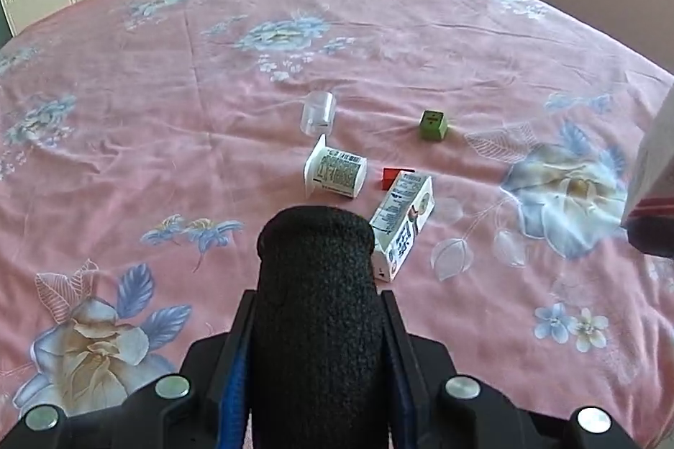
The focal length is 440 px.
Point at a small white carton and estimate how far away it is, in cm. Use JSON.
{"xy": [403, 234], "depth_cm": 45.0}
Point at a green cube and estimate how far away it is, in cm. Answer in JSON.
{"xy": [434, 124], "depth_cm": 58.4}
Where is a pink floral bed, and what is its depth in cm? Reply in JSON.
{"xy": [101, 150], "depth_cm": 70.5}
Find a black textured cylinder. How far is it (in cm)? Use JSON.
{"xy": [321, 380], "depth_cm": 8.5}
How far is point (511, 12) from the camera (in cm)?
91.7
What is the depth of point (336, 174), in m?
0.517
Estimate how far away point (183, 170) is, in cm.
62.5
